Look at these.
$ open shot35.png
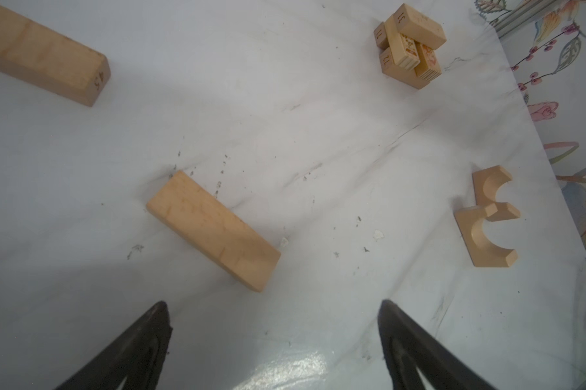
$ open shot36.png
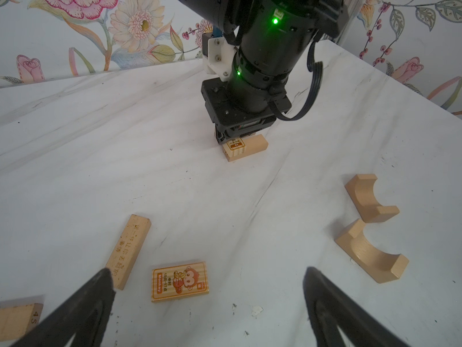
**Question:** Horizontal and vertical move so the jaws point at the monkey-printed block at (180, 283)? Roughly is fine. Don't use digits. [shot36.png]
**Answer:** left three centimetres / down eleven centimetres

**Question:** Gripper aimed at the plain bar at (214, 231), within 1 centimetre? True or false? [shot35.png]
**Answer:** false

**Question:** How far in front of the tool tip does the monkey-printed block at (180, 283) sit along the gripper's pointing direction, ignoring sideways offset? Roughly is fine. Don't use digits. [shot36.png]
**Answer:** seven centimetres

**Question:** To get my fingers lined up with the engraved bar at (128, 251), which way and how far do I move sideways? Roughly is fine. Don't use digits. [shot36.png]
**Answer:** left nine centimetres

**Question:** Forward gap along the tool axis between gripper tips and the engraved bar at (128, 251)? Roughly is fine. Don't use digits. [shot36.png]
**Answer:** ten centimetres

